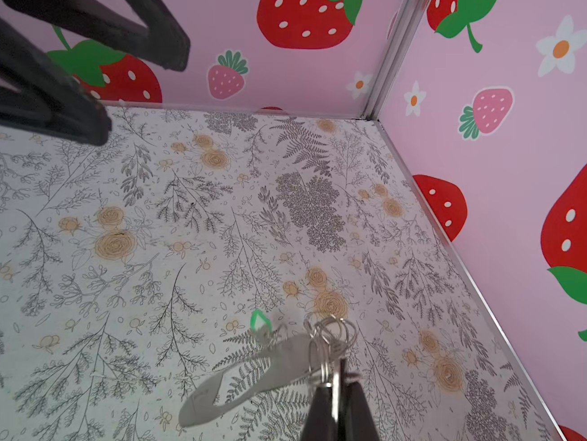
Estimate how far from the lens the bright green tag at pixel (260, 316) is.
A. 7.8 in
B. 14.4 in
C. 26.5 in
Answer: B
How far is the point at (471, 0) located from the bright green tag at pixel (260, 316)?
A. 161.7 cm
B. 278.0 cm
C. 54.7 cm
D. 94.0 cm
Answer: C
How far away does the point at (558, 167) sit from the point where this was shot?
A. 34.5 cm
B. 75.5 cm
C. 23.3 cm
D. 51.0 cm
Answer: A
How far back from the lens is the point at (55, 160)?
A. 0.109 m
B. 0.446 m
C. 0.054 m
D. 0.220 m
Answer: B
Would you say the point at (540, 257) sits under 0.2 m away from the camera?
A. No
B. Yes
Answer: A
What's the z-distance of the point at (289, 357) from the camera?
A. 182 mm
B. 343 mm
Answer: B
